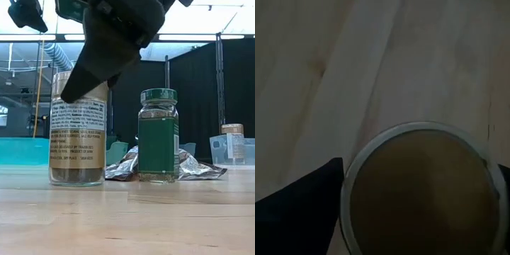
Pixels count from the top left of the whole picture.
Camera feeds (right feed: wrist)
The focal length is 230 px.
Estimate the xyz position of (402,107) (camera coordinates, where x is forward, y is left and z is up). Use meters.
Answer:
(0.198, -0.018, 0.017)

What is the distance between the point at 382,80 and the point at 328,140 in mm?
70

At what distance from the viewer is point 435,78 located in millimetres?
205

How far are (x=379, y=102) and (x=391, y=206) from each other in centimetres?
13.0

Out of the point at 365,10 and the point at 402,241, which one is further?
the point at 365,10

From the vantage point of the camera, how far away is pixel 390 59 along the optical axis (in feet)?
0.69

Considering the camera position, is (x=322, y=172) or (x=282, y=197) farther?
(x=322, y=172)

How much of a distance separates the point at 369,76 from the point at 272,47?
93 millimetres

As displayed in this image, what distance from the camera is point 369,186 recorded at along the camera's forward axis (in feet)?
0.26

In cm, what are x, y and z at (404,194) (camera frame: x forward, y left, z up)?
(8.0, -0.8, -2.4)

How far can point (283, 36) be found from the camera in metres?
0.21

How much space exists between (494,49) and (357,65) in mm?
128

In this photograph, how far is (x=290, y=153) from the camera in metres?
0.19

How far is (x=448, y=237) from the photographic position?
3.02 inches

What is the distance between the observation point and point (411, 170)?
0.08m

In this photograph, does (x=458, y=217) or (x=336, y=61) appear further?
(x=336, y=61)

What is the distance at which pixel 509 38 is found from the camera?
215mm

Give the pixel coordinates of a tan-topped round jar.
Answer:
[423, 191]
